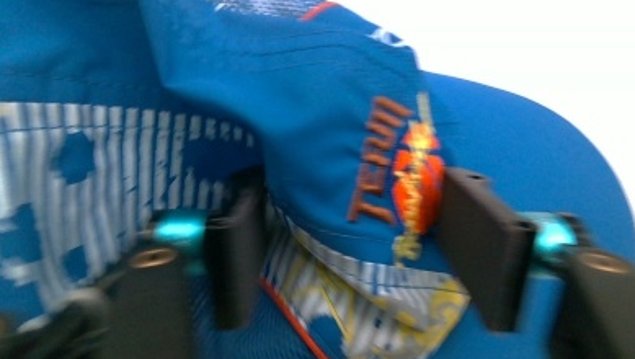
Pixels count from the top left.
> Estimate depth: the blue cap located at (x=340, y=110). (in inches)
3.8 in.
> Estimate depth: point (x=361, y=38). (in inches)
3.9 in.
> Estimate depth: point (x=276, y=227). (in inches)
4.8 in.
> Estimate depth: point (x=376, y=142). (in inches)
4.0 in.
